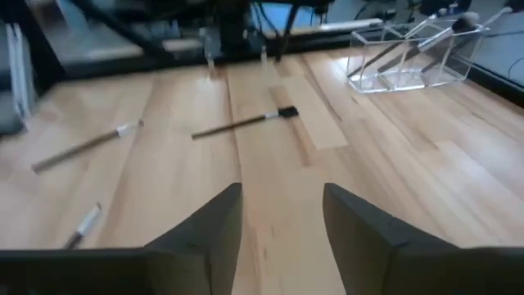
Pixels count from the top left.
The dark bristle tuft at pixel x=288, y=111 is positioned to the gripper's right.
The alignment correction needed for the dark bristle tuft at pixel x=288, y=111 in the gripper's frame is 3 cm to the right and 3 cm down.
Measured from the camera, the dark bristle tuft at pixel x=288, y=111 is 39 cm away.
